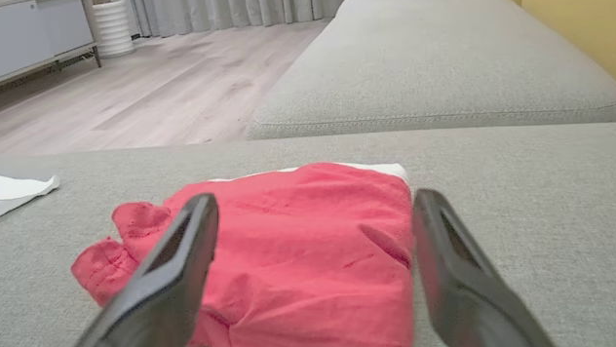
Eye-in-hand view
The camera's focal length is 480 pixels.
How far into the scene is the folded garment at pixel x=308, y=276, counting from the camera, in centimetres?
Roughly 22.7 centimetres
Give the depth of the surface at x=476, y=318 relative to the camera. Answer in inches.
Roughly 3.0 inches
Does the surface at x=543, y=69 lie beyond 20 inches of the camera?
Yep
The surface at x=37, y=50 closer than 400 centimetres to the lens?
Yep
